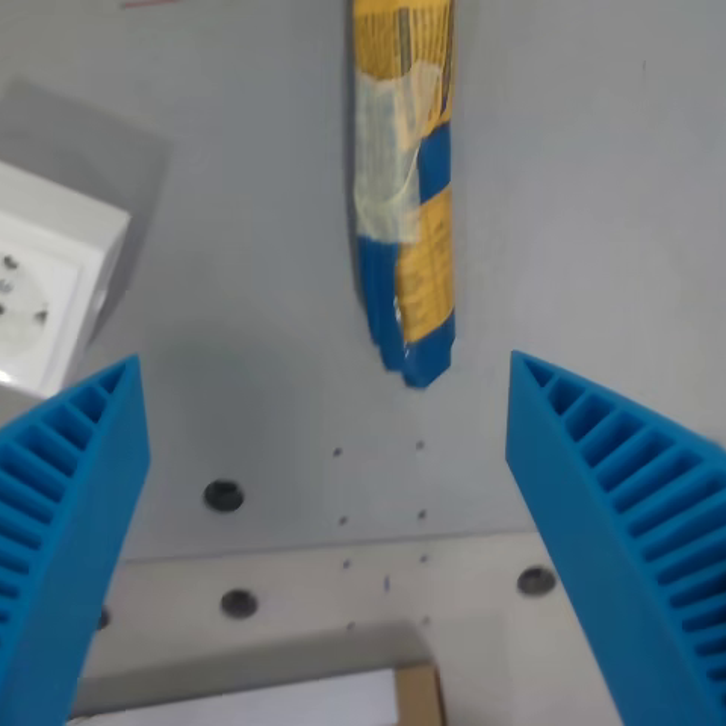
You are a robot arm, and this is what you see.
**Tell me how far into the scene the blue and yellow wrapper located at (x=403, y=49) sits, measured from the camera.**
About 297mm

